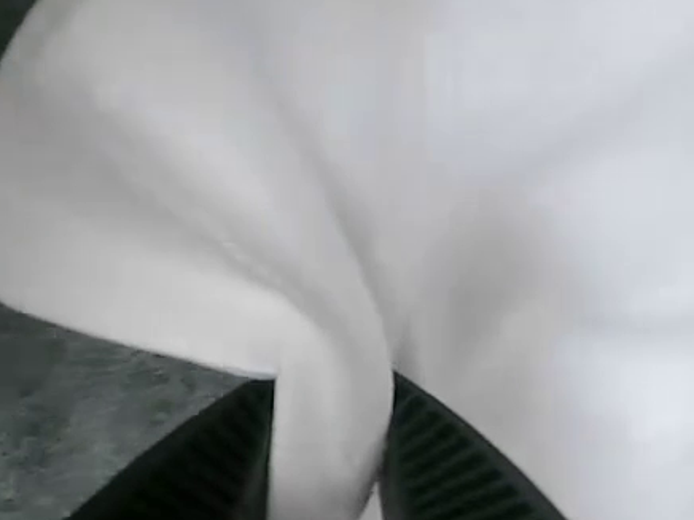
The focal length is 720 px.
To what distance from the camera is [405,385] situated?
12.6 centimetres

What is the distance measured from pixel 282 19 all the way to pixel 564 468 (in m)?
0.11

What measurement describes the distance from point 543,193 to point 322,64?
0.05 meters

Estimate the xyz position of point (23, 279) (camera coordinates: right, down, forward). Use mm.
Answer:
(-55, 3, 123)

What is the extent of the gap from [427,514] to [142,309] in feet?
0.20

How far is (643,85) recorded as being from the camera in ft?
0.42

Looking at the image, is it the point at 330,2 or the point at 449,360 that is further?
the point at 449,360

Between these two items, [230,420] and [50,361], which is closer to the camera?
[230,420]

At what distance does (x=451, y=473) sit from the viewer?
102mm

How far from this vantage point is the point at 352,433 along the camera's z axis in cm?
12.4

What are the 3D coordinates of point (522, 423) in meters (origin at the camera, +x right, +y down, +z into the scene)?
(0.036, 0.033, 0.146)

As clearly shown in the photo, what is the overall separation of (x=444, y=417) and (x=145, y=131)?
2.61 inches

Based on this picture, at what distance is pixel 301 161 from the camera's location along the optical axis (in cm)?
12.3

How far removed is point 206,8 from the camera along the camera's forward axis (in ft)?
0.37

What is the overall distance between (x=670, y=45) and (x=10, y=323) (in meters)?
0.13

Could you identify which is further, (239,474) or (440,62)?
(440,62)

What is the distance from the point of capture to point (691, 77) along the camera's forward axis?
0.13 meters

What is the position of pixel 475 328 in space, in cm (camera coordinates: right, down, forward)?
(2.5, 1.3, 13.8)

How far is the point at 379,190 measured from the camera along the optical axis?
127mm

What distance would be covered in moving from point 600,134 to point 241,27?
67 mm

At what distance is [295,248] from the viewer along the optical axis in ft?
0.41
